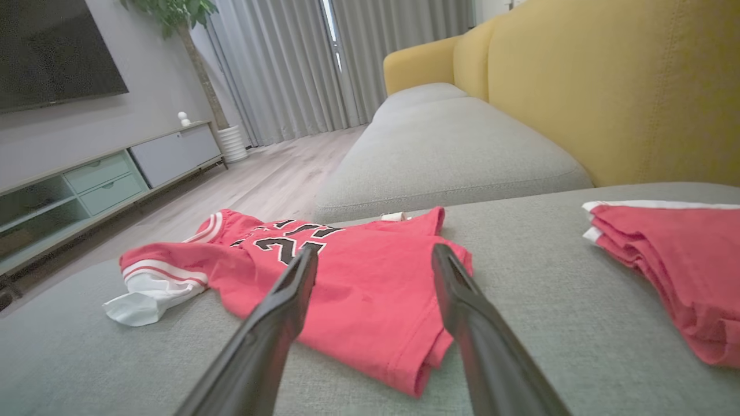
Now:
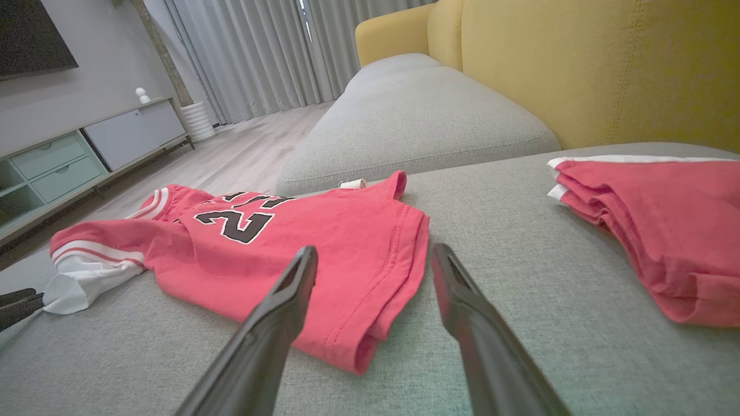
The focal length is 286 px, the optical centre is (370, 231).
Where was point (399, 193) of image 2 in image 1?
[439, 228]
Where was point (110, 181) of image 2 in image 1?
[149, 197]
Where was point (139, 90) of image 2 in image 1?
[181, 114]
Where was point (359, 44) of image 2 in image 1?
[386, 73]
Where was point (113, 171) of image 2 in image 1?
[153, 188]
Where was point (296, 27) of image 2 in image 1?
[327, 57]
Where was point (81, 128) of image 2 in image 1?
[128, 148]
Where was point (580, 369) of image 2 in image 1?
[618, 403]
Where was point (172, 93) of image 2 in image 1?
[211, 117]
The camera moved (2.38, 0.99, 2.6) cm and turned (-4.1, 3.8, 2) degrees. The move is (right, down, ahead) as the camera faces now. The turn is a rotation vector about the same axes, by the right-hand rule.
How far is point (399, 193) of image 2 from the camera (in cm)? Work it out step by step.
In image 1: (439, 228)
Lens distortion: small
With the camera's turn undone = (439, 228) rotated by (4.1, -3.8, -2) degrees = (419, 206)
Disparity in x = 419 - 399 = 20 px
Pixels from centre = 419 - 370 = 49 px
Depth = (focal length · move right - pixels from centre · move ahead) / disparity = (286 · 2.38 - 49 · 2.6) / 20 = (680.68 - 127.4) / 20 = 553.28 / 20 = 27.7 cm
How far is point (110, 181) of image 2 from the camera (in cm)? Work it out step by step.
In image 1: (149, 197)
Lens distortion: too large to triangulate
Depth by eye ≈ 223.3 cm
